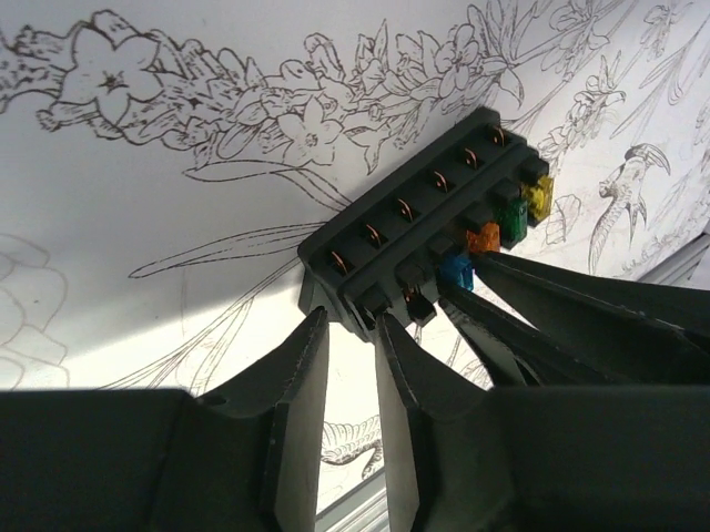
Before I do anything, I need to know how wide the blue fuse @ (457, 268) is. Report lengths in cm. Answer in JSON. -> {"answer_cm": 1.2}
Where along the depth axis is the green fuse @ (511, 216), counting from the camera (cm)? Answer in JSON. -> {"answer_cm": 15.8}
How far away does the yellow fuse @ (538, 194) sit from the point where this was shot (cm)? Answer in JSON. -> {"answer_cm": 16.2}
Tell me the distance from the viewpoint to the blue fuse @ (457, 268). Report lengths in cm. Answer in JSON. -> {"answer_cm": 14.7}
